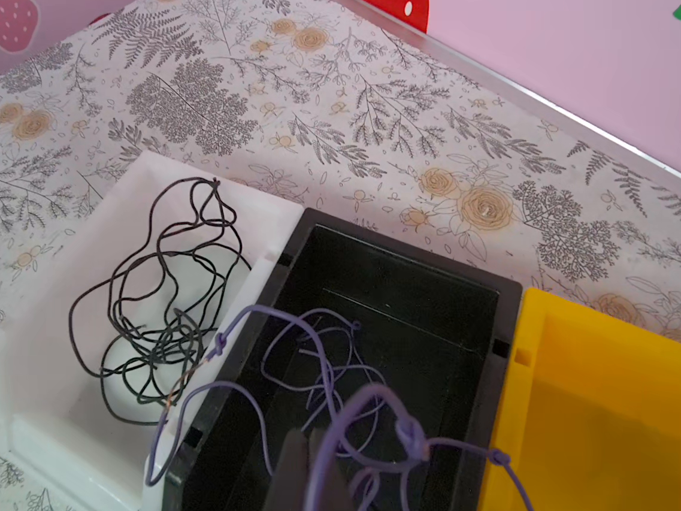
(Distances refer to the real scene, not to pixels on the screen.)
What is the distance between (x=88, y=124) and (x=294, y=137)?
8.45 inches

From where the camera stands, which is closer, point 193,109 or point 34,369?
point 34,369

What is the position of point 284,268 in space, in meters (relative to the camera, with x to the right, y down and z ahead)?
(-0.031, 0.006, 0.215)

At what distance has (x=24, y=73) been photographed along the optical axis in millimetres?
420

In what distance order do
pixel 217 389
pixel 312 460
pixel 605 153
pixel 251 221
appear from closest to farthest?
pixel 312 460 → pixel 217 389 → pixel 251 221 → pixel 605 153

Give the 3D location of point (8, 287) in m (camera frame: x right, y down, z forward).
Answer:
(-0.265, 0.024, 0.301)

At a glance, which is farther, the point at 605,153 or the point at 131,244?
the point at 605,153

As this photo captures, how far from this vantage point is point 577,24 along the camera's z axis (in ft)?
1.11

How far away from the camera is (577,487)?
0.779 ft

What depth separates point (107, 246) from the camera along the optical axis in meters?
0.24

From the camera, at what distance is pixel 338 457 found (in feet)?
0.80

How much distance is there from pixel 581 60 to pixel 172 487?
16.43 inches

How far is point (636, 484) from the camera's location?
0.24 m

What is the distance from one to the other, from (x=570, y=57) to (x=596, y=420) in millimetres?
279

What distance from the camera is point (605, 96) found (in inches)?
14.15

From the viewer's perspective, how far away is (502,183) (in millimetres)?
334

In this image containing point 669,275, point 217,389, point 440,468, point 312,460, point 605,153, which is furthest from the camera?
point 605,153

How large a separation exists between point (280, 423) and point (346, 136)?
0.23 m

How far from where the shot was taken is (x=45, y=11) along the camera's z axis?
46.9 centimetres

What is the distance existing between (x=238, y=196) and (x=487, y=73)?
29.8cm

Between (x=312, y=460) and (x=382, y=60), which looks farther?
(x=382, y=60)

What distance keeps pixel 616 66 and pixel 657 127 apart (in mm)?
57

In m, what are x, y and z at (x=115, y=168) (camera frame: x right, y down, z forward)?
(-0.210, -0.077, 0.353)
